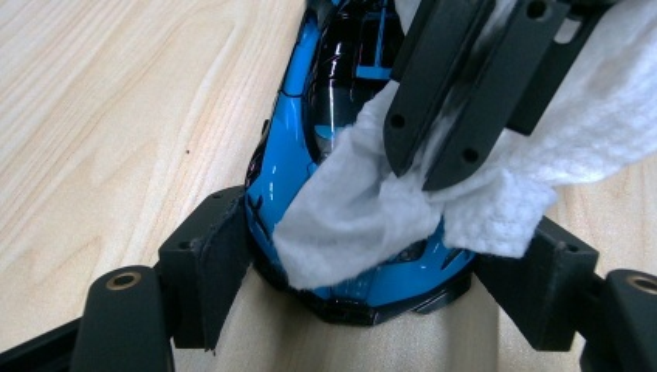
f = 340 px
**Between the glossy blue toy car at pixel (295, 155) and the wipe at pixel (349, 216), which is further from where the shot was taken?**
The glossy blue toy car

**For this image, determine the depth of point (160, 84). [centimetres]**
About 15 cm

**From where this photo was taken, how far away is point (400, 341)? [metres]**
About 0.09 m

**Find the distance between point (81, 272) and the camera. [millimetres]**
About 110 mm

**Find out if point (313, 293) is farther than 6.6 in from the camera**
No

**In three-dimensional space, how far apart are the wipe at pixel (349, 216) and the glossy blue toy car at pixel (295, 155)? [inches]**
About 1 in

